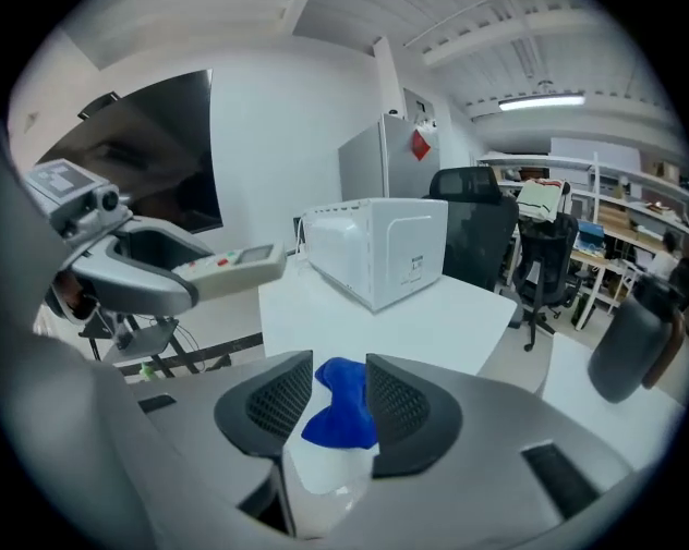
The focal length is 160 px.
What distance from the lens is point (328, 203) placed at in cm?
122.9

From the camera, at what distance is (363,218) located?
315 millimetres

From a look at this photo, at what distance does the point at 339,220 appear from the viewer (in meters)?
0.39

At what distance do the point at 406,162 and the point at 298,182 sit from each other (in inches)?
28.98

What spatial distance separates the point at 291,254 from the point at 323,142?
89.8 centimetres

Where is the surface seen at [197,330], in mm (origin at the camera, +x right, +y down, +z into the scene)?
(-1083, 416, 943)

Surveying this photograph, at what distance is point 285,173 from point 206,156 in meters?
0.66

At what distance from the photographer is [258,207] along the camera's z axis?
3.258 feet

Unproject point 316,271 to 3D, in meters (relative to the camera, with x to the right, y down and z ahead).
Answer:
(-0.118, -0.014, 0.692)

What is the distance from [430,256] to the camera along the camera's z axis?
42.6cm

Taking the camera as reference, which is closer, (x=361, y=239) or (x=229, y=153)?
(x=361, y=239)

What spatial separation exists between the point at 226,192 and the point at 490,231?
149.4 cm

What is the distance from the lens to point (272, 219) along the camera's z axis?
1059 millimetres

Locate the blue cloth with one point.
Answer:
(343, 424)

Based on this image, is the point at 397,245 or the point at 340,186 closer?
the point at 397,245

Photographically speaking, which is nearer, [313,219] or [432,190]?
[313,219]

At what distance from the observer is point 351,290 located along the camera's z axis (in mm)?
437

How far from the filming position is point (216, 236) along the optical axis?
0.91 meters
